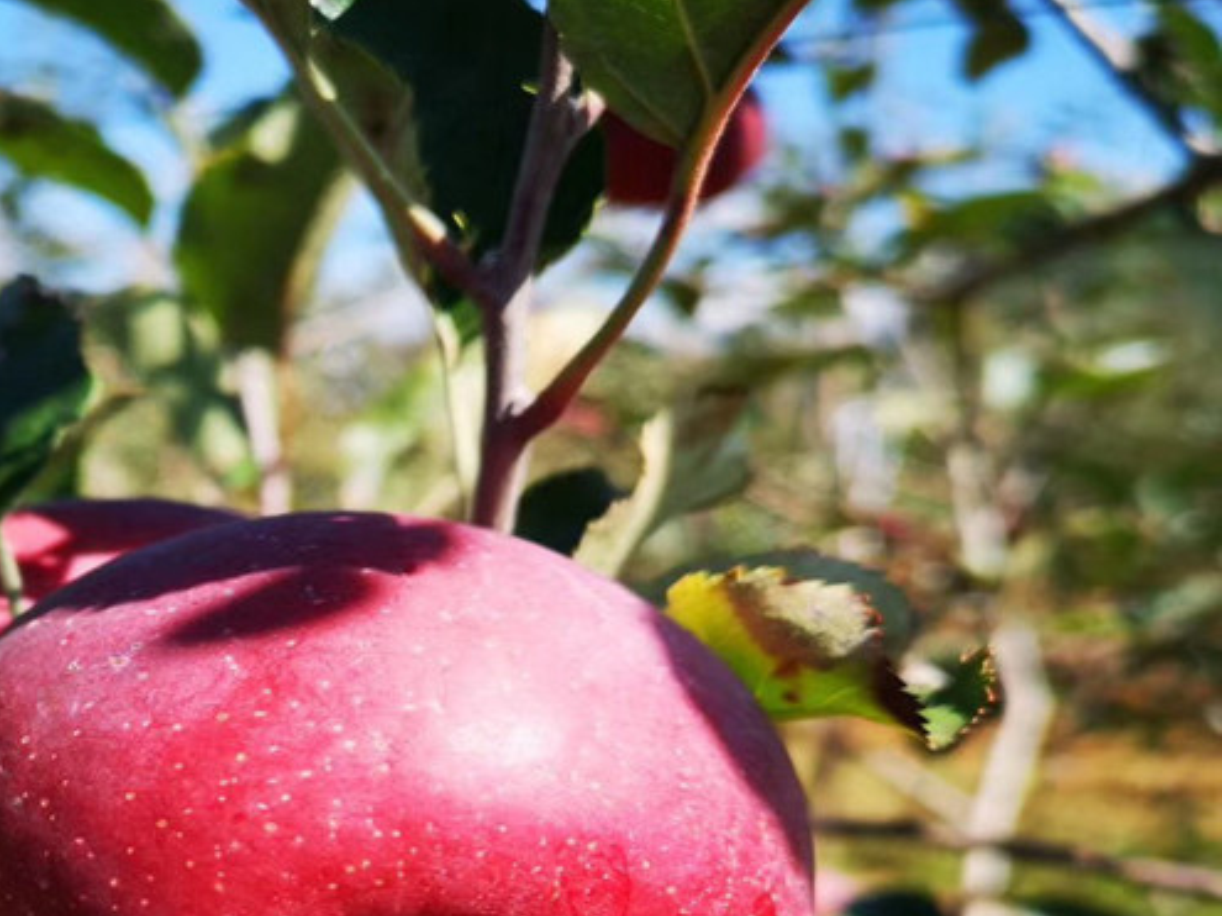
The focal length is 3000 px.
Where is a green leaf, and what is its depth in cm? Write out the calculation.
Position in the image: (820, 645)
Opposite edges: (677, 581), (978, 717)
Size in pixels = √((978 − 677)² + (717 − 581)²) = 330 px
Physical size ≈ 3.2 cm
Depth = focal length × physical size / size in pixels = 3000 × 3.2 / 330 = 29.1 cm
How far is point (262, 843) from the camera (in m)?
0.271
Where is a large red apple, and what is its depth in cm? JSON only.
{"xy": [344, 892], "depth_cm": 27.3}
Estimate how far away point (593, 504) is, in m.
0.341
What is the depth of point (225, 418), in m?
0.476
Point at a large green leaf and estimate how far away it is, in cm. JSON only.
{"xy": [470, 97], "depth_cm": 31.8}
